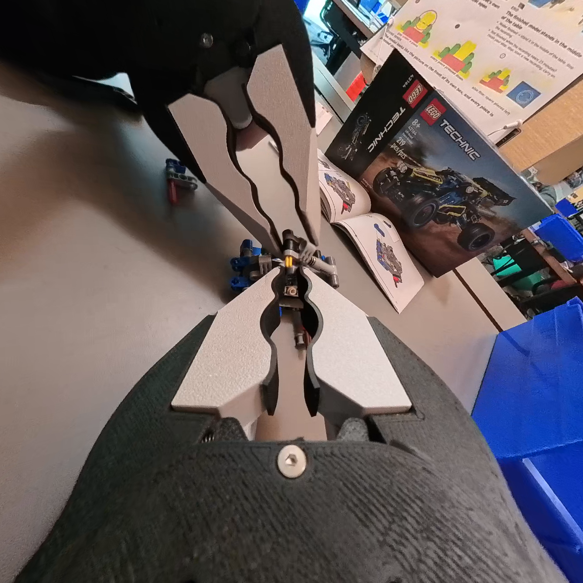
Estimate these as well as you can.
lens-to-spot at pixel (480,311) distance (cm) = 40
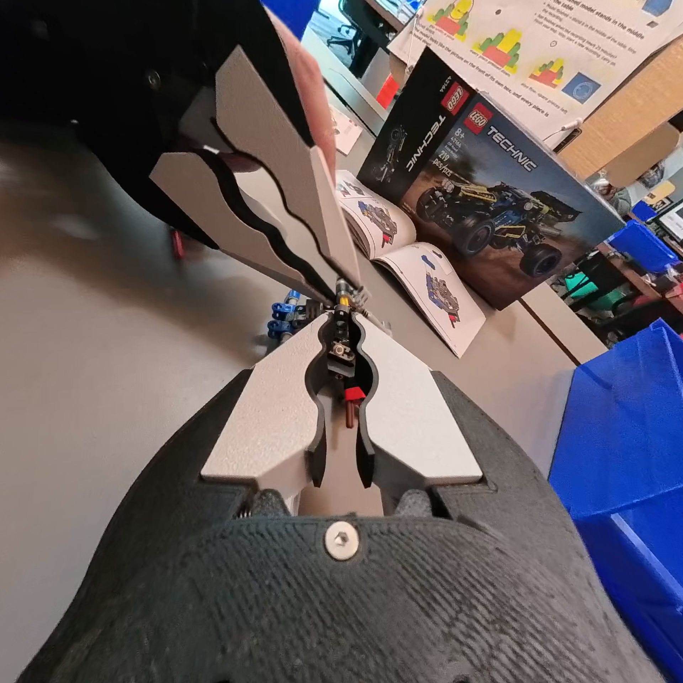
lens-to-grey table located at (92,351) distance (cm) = 14
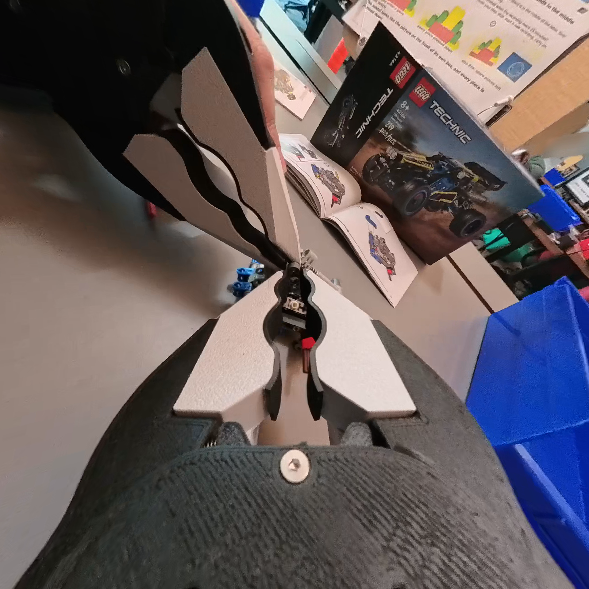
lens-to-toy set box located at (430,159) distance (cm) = 30
